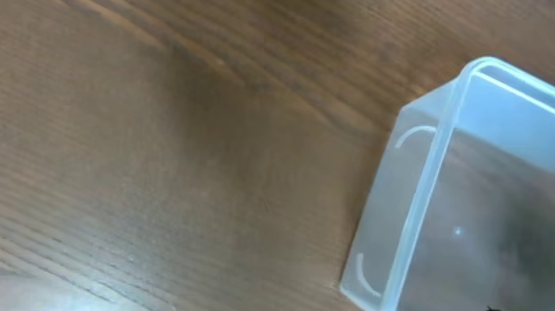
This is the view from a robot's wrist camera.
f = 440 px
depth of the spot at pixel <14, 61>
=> 29.5 cm
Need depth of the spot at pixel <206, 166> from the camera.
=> 32.1 cm
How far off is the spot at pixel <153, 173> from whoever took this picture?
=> 31.2 cm
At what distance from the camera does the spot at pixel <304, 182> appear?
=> 34.0 cm
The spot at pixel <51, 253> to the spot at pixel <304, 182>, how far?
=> 18.5 cm
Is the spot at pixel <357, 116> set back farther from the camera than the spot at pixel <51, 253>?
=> yes
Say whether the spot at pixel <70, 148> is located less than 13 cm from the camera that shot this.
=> no
